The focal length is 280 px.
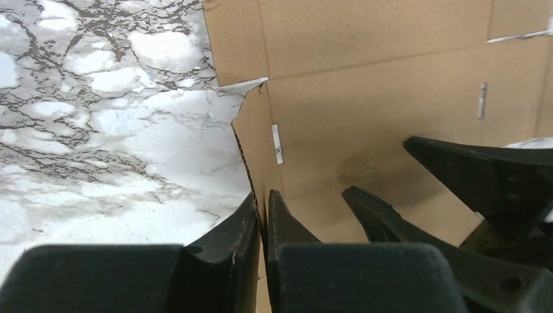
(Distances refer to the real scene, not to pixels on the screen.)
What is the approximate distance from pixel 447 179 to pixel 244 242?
0.615 ft

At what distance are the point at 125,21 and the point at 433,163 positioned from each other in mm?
225

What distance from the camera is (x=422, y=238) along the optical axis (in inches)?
5.86

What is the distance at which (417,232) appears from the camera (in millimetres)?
153

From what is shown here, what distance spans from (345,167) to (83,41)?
0.619 feet

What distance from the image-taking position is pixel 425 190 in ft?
0.811

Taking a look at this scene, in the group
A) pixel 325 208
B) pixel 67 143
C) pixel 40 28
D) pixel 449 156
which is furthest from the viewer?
pixel 325 208

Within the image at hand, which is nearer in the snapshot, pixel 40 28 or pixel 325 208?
pixel 40 28

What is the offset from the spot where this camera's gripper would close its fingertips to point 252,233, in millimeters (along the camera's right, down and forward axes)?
(-2, 6, -53)

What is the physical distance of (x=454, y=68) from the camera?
216 millimetres

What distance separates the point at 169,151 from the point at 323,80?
11.4 centimetres

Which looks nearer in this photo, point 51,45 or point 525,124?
point 51,45

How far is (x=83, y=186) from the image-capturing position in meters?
0.181

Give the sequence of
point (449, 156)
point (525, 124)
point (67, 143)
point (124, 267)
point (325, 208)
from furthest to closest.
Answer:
1. point (525, 124)
2. point (325, 208)
3. point (449, 156)
4. point (67, 143)
5. point (124, 267)

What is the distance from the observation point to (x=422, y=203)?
0.251 meters

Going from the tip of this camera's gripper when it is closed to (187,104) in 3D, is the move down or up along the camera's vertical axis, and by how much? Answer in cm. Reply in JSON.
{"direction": "up", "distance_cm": 5.4}

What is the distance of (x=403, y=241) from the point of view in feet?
0.505

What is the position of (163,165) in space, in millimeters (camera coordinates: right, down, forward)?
(-77, 4, 188)

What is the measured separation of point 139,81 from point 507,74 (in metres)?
0.280

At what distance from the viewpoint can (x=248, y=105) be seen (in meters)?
0.170

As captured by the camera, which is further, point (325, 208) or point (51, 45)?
point (325, 208)

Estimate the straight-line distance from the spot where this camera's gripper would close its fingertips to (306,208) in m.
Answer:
0.083

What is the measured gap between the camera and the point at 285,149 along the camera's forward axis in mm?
205

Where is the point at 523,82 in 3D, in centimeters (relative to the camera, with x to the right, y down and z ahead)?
(20.7, -6.5, 23.6)

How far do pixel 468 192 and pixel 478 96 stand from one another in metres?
0.086

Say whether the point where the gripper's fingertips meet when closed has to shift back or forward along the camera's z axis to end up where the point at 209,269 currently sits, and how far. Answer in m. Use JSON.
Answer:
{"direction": "back", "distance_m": 0.105}

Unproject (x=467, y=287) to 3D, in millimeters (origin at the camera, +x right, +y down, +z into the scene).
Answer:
(78, 53, 115)
